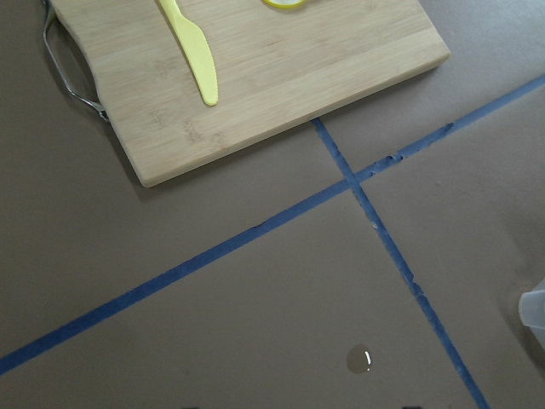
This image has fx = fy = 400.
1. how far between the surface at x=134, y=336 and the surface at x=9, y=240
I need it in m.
0.113
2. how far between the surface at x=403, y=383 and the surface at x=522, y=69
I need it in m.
0.366
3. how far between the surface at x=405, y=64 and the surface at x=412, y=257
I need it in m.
0.186
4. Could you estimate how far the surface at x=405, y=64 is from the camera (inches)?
15.1
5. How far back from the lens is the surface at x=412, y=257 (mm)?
354
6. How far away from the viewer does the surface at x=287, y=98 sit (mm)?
344
